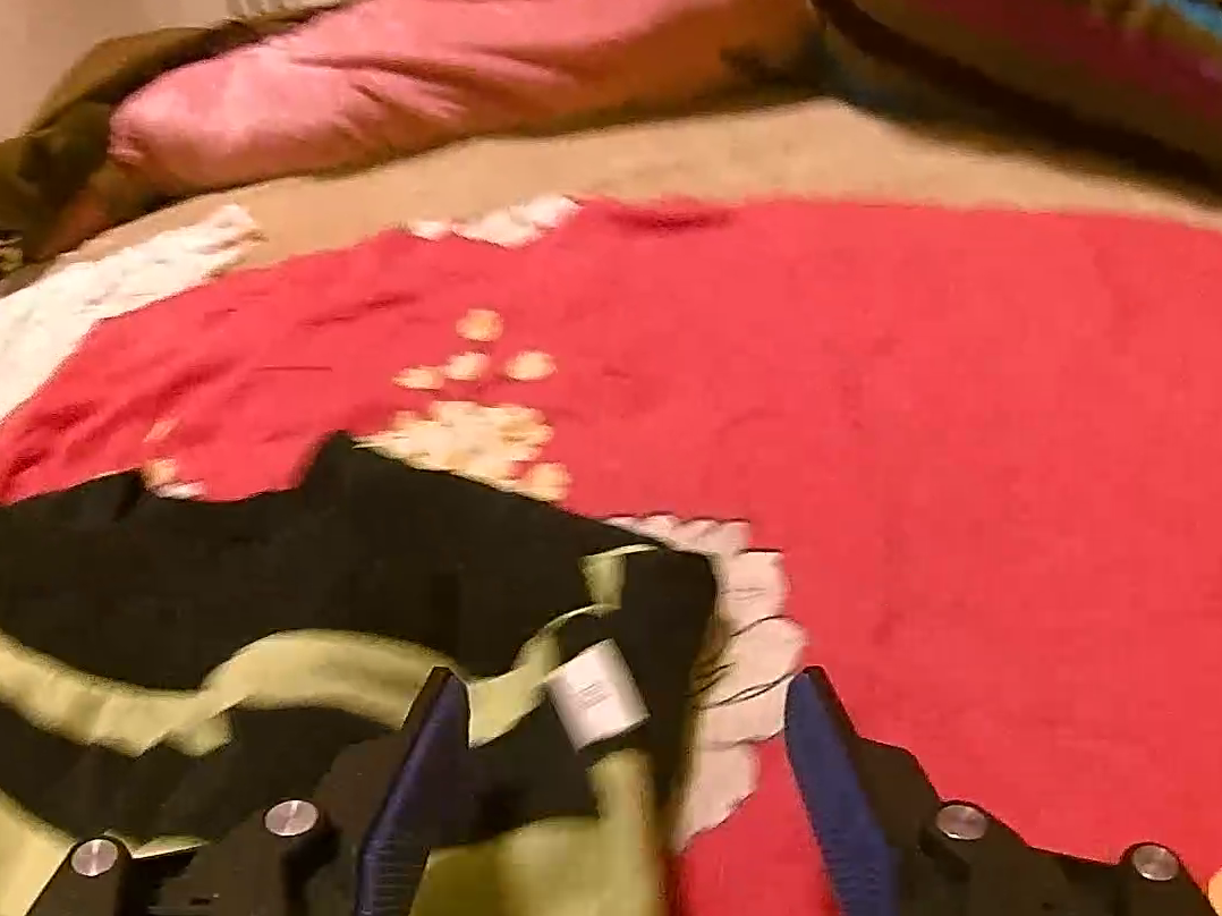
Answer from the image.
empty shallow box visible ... no
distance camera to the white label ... 6.1 in
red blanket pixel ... 1075,473
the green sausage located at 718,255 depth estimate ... not in view
